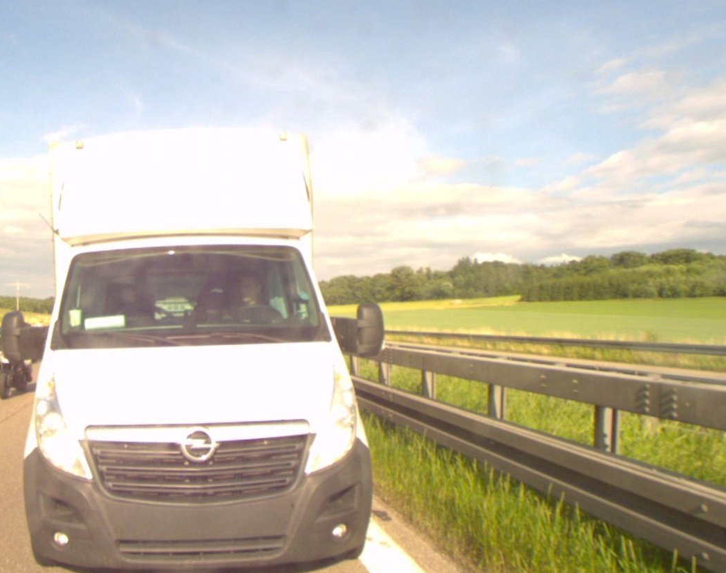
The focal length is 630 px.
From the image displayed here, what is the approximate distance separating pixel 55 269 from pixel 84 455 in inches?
102

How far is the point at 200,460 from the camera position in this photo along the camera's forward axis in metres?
3.08

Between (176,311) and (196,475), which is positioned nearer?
(196,475)

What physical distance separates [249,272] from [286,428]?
5.14ft

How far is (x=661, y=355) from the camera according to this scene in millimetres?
26022

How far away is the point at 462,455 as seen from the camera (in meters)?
5.26

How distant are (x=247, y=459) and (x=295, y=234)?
1.95m

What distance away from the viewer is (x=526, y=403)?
4694mm

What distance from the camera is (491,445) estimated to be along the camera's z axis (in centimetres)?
513

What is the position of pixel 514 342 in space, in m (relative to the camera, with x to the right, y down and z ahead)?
(6.46, 2.68, 33.42)

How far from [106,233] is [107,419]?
5.16 feet

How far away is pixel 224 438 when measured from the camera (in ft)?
10.1

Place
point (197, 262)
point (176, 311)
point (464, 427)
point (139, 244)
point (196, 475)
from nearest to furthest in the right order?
point (196, 475), point (139, 244), point (197, 262), point (176, 311), point (464, 427)

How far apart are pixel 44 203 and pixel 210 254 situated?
1.79 meters

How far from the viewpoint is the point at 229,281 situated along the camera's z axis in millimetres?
4533

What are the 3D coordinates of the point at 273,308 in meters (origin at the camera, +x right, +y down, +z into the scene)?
(-0.76, 0.17, 5.16)

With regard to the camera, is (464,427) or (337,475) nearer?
(337,475)

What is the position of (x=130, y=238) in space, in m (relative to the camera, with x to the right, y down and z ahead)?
(-1.60, -0.36, 4.15)

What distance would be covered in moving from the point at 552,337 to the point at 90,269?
2833 centimetres

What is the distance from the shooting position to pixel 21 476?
3.03 metres

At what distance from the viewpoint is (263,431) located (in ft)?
10.8

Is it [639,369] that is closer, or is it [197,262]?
[197,262]

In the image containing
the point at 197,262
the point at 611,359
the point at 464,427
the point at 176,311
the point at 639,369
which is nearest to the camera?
the point at 197,262
